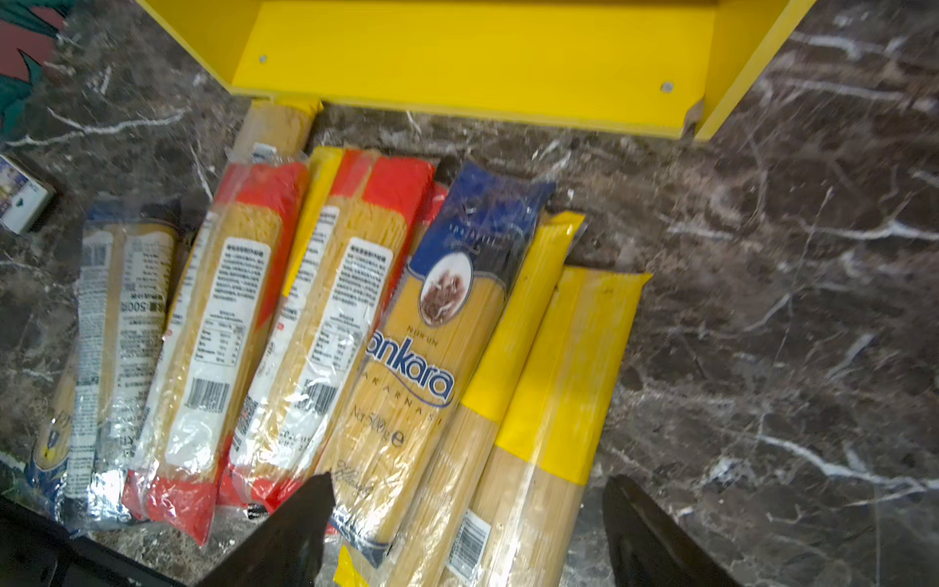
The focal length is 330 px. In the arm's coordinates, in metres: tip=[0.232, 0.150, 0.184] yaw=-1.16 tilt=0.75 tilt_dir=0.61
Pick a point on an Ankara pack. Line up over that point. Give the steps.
Ankara pack: pixel (421, 345)
Where the gripper would land: (504, 435)
Gap right in the image ≈ -0.057 m
Gap up in the image ≈ 0.057 m
Image right, in the arm's axes = (cos(yaw), sin(yaw)) = (cos(-1.16), sin(-1.16)) = (0.399, -0.917)
Image up, in the arm's axes = (-sin(yaw), cos(yaw)) = (0.917, 0.399)
Move = gap right × image right + gap up × image up = -0.057 × (0.399, -0.917) + 0.057 × (0.917, 0.399) = (0.030, 0.075) m
Goal = tip + move = (0.232, 0.150) + (0.030, 0.075) = (0.262, 0.225) m
Distance to move = √(0.030² + 0.075²) = 0.081 m
Lined up to begin with (within 0.02 m)? 0.081 ≥ 0.02, so no
